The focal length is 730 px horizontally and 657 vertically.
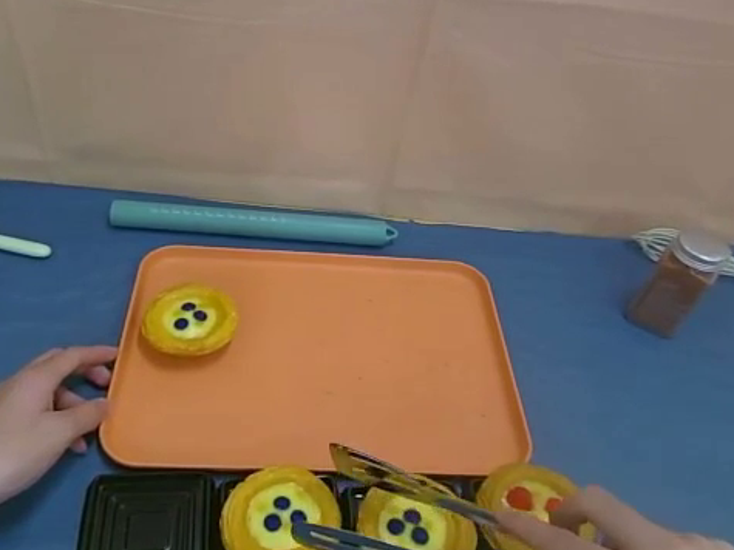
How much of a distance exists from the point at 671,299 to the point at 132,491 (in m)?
0.46

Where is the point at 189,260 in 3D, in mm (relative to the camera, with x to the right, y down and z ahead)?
(-151, -14, 622)

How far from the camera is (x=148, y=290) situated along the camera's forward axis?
598mm

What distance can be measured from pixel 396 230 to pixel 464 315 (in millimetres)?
119

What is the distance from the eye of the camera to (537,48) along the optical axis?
574 mm

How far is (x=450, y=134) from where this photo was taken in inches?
25.51

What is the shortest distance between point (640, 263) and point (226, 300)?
0.41 meters

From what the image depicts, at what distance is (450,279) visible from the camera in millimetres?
667

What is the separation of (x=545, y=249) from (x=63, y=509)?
0.50m

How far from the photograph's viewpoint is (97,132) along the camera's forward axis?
637 mm

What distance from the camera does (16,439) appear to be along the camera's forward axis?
1.419ft

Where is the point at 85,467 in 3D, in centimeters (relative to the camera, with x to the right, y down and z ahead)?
(-18.7, 14.0, 50.4)

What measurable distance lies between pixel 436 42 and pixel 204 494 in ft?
1.33

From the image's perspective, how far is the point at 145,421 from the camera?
53.2 centimetres

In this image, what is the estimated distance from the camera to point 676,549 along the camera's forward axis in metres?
0.36

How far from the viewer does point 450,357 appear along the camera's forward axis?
2.021 feet

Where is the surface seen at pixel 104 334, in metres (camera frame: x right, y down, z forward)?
(-0.205, 0.051, 0.576)

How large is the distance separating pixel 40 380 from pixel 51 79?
0.28 m
